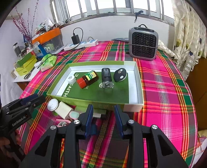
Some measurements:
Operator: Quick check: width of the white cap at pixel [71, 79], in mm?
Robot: 27 mm
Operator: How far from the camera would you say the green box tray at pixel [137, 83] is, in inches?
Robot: 7.8 in
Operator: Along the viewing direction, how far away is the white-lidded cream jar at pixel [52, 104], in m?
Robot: 0.163 m
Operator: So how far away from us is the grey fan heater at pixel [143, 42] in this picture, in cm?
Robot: 23.0 cm
